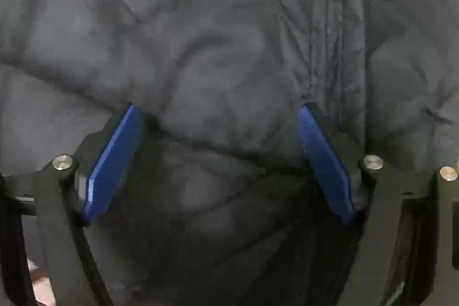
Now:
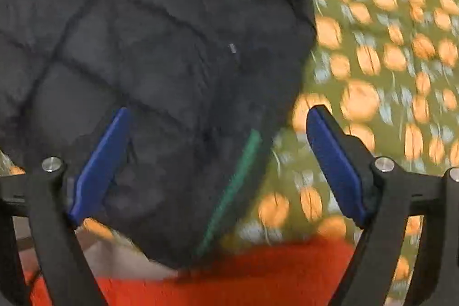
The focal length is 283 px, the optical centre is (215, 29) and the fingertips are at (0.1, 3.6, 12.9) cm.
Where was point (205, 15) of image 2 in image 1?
out of view
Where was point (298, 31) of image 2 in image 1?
out of view
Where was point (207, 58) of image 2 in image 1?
[300, 16]
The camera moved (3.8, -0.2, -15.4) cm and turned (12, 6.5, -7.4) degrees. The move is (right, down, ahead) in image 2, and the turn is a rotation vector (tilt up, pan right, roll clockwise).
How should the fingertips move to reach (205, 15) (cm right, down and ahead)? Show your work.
Same point in image 1: out of view, so can't triangulate
Depth by eye: about 31.6 cm
Right of the camera = (x - centre x) * depth / focal length = (205 - 215) * 31.6 / 283 = -1.1 cm
Down from the camera = (y - centre y) * depth / focal length = (15 - 29) * 31.6 / 283 = -1.6 cm
From the fingertips = (right, down, depth) - fingertips = (-1.1, -1.6, 31.6) - (0.1, 3.6, 12.9) = (-1.2, -5.2, 18.7) cm
Between the fingers? no
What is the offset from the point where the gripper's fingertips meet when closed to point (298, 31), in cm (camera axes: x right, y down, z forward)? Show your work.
Same point in image 1: out of view, so can't triangulate
Depth by eye: about 30.0 cm
Right of the camera: about 9.1 cm
Down from the camera: about 0.1 cm
From the fingertips = (right, down, depth) - fingertips = (9.1, 0.1, 30.0) - (0.1, 3.6, 12.9) = (9.0, -3.5, 17.1) cm
Between the fingers? no
